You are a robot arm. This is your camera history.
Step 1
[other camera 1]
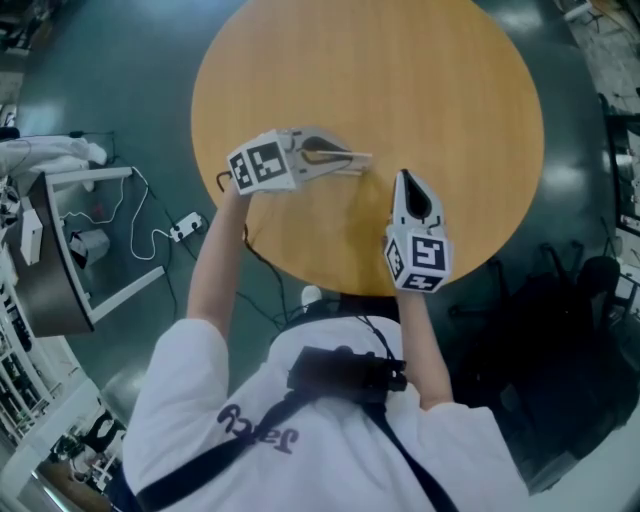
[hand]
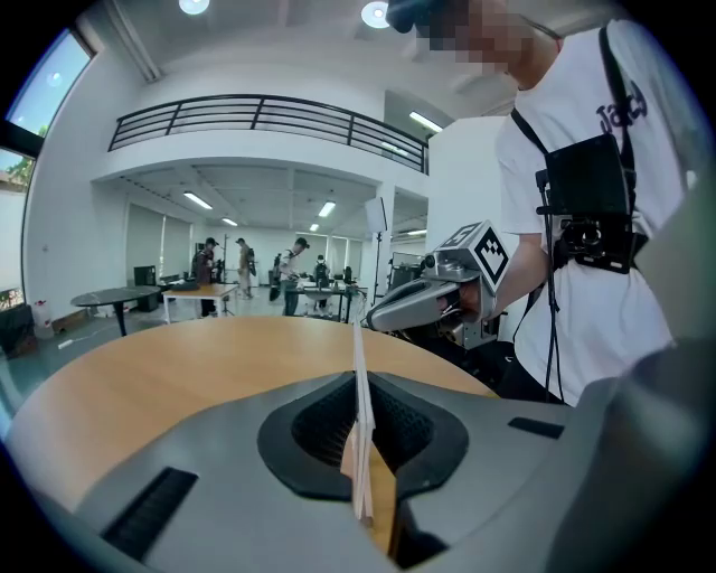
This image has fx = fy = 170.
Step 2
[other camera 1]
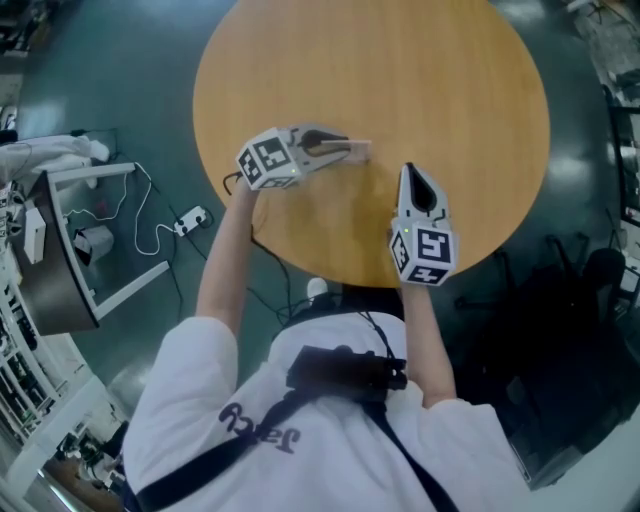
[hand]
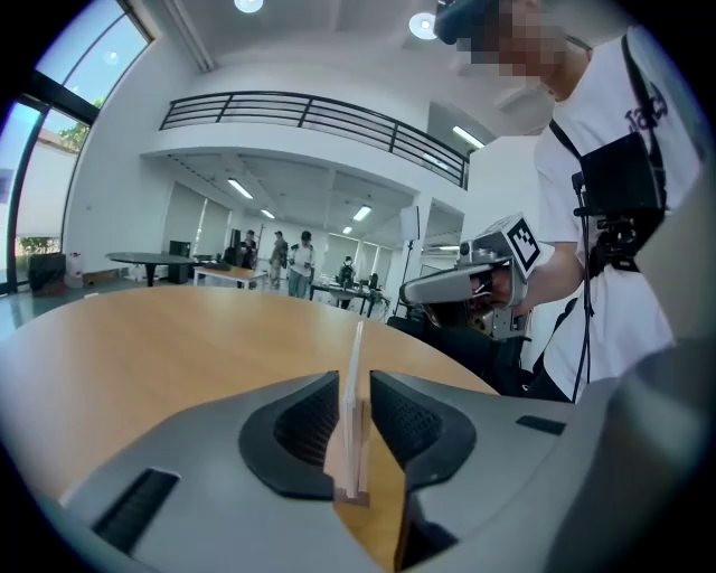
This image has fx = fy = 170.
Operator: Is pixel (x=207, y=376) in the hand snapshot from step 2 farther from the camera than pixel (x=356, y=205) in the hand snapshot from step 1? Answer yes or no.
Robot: No.
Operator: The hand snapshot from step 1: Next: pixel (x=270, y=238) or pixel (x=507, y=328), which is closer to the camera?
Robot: Pixel (x=507, y=328).
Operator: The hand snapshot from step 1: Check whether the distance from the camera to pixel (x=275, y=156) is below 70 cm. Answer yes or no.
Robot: No.
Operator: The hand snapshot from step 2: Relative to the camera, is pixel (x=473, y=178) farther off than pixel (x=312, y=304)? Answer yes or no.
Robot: Yes.
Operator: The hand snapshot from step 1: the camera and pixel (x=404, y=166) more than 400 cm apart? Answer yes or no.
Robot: No.
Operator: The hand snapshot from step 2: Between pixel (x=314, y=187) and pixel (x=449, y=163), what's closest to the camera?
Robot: Pixel (x=449, y=163).
